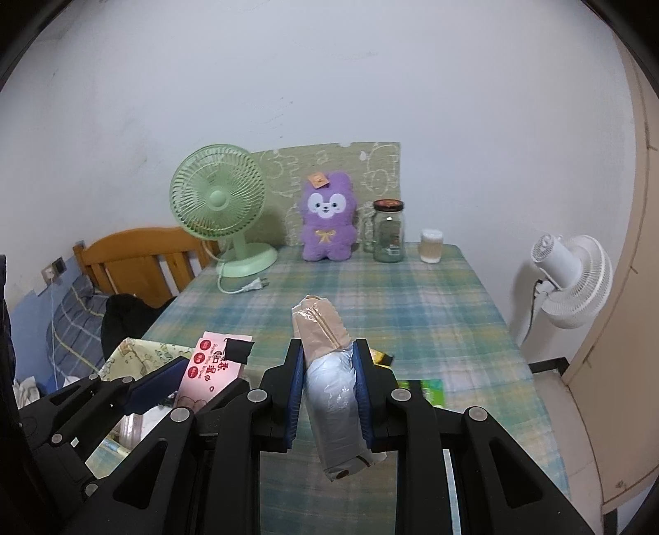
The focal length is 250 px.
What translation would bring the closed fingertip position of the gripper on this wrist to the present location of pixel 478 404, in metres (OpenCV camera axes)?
(0.195, 0.120, 0.130)

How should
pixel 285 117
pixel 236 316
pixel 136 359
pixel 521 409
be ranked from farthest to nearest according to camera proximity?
pixel 285 117 > pixel 236 316 > pixel 136 359 > pixel 521 409

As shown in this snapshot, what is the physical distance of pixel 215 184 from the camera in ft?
1.490

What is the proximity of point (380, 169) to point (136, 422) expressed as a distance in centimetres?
71.4

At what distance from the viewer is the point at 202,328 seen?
1.461 feet

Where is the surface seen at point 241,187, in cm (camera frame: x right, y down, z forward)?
(-17.6, -19.7, 47.6)

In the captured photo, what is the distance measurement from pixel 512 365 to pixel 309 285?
420 mm

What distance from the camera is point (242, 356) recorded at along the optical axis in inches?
5.71

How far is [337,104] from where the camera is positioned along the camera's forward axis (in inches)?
20.24

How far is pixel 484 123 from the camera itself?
1.554 ft

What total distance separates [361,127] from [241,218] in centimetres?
36.6

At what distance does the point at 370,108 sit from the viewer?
1.678 ft

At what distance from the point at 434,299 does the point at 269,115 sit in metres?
0.592

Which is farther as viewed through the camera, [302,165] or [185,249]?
[185,249]

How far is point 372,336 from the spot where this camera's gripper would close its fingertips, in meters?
0.280

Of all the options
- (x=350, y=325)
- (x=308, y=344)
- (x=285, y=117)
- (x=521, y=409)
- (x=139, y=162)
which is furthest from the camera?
(x=139, y=162)

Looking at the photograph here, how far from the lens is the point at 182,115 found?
53.8 centimetres

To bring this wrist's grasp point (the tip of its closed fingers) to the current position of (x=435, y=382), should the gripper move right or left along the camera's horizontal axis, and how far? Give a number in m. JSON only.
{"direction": "right", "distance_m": 0.132}

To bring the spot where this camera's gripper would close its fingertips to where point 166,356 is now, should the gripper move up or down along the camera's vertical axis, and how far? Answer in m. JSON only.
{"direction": "down", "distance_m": 0.057}

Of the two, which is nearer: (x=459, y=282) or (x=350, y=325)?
(x=350, y=325)

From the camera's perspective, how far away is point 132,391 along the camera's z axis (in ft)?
0.323

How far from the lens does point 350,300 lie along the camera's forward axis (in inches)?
19.10

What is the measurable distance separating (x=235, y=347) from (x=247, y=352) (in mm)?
10

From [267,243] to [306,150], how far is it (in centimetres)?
28.7

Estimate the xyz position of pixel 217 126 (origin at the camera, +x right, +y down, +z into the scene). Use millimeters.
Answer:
(-305, -436, 561)

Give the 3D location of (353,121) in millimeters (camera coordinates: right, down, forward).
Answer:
(65, -402, 535)

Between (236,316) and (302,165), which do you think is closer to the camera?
(236,316)
